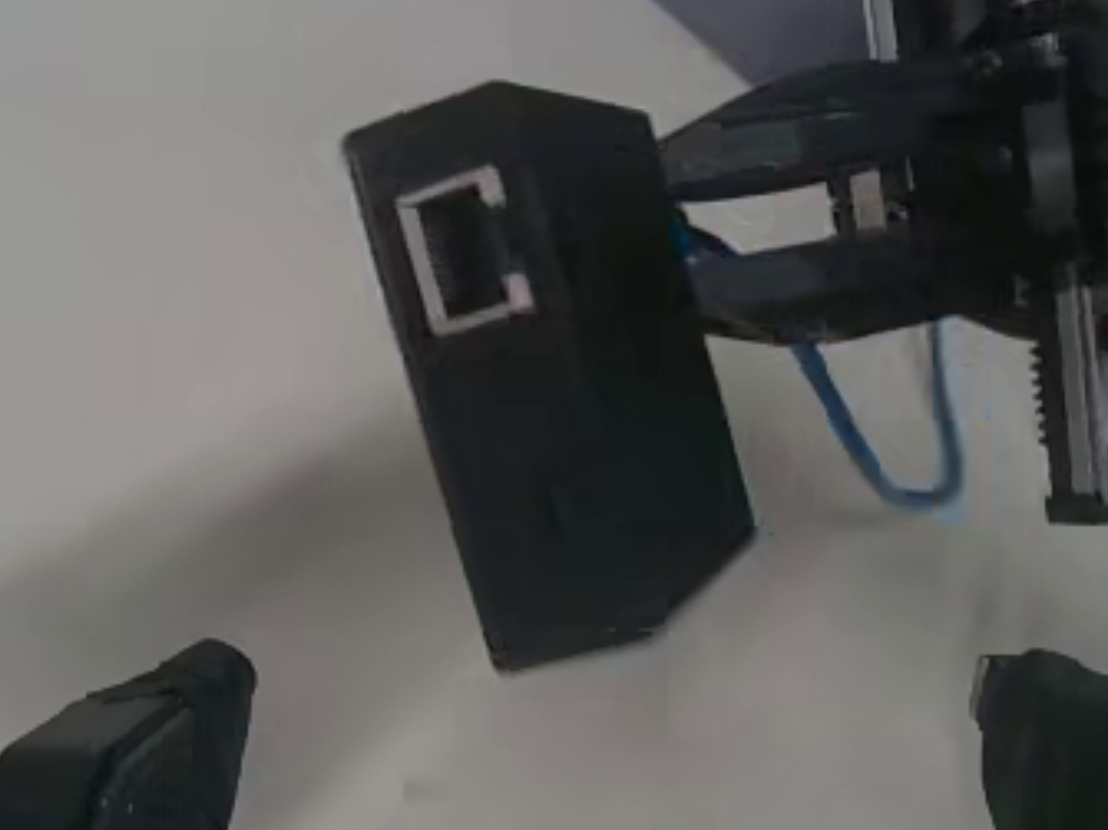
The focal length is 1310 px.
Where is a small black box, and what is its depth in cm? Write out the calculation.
Pixel: (514, 200)
Edge pixels: (486, 88), (628, 639)
Apparent size = √((628 − 486)² + (639 − 88)²) = 569 px
Actual size ≈ 5.7 cm
Distance = focal length × actual size ÷ apparent size = 1310 × 5.7 ÷ 569 = 13.1 cm
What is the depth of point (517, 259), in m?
0.129
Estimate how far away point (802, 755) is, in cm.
28.1
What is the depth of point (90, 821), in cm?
7.1
